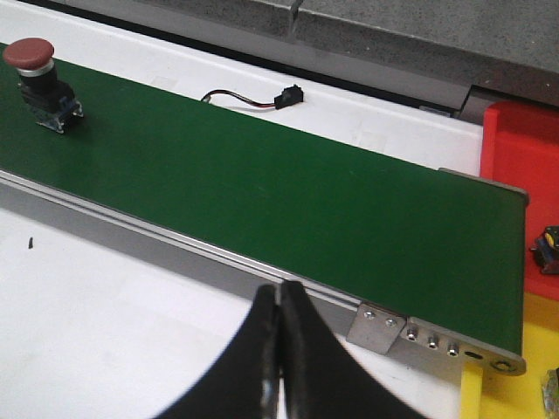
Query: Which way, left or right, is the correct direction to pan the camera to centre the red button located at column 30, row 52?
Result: left
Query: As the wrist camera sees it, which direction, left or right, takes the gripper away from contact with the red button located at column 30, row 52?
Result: right
